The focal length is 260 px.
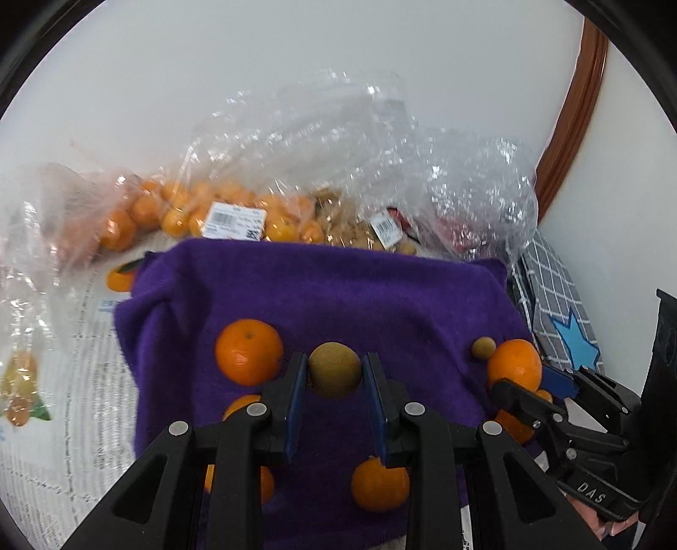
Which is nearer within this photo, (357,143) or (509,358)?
(509,358)

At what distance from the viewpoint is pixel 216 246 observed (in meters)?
0.182

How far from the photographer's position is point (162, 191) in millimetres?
215

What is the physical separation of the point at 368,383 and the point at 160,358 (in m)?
0.112

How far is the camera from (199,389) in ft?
0.453

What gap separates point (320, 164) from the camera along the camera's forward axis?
0.871 feet

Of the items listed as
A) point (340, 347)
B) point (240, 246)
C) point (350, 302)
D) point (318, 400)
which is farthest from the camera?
point (350, 302)

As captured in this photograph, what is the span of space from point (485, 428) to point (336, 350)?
0.242 feet

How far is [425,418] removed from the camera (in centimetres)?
7.3

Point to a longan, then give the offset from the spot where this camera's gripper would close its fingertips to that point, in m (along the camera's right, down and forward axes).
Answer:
[334,369], offset (0.000, -0.001, -0.018)

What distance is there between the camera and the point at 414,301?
0.244 metres

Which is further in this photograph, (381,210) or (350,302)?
(381,210)

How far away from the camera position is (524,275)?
297 mm

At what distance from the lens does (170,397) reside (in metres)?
0.115

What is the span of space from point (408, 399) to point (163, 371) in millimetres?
125

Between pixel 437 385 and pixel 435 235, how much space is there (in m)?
0.178

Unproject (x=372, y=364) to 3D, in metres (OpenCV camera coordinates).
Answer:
(0.016, 0.031, 0.108)

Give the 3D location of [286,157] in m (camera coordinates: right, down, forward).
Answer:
(-0.052, -0.145, 0.250)
